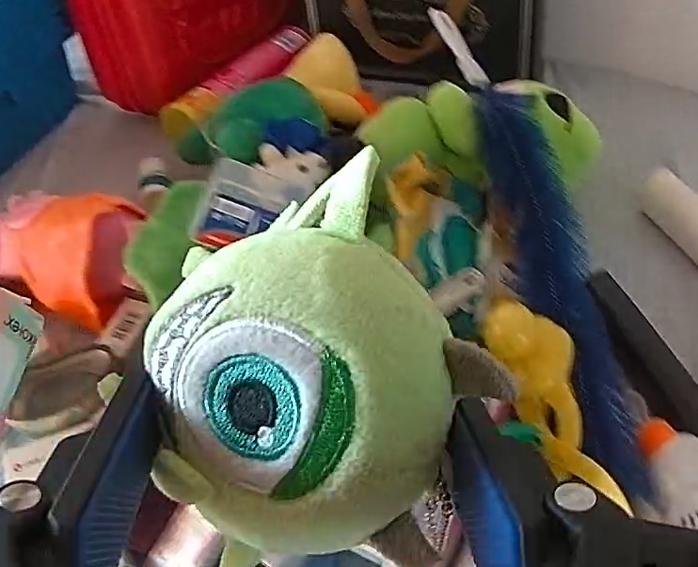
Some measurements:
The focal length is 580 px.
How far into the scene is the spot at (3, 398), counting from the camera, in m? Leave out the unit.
0.172
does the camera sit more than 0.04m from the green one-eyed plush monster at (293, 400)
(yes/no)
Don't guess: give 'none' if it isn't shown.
Yes.
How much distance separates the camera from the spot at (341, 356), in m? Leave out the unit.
0.090
